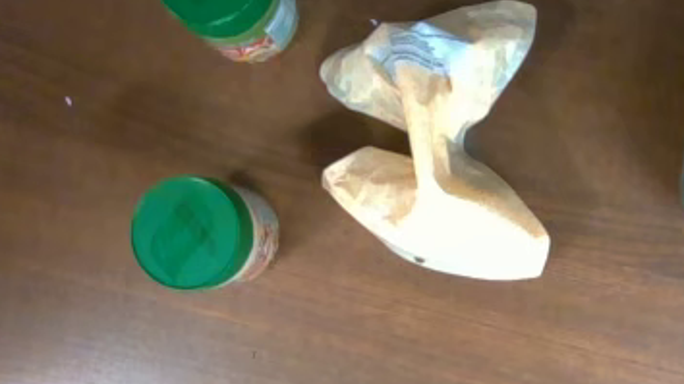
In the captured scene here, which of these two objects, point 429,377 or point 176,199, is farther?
point 429,377

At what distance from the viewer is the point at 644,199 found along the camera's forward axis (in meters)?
0.396

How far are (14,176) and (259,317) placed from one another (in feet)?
0.688

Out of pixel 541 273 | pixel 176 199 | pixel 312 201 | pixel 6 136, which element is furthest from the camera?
pixel 6 136

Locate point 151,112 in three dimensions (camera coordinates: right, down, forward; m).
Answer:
(-0.133, -0.055, 0.467)

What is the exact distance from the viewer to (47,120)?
48.2cm

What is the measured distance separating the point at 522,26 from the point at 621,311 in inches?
7.66

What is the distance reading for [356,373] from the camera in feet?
1.388

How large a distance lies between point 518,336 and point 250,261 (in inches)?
7.17

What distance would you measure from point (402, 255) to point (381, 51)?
0.419 feet

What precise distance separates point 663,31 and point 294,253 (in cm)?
28.8

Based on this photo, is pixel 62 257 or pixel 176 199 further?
pixel 62 257

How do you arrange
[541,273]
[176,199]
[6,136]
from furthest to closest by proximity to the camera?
[6,136]
[541,273]
[176,199]

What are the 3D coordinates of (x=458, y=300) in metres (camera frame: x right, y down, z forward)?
(0.079, 0.073, 0.414)

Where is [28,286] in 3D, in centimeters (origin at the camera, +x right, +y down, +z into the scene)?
(-22.6, 7.0, 47.4)

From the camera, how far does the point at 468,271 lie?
0.386 m

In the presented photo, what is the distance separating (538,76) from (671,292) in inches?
6.63

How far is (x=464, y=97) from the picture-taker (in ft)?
1.233

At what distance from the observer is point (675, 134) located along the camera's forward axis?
15.61 inches

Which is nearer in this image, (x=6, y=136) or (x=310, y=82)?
(x=310, y=82)

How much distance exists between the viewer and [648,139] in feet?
1.309

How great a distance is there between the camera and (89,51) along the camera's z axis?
0.480 m

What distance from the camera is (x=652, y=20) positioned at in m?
0.405
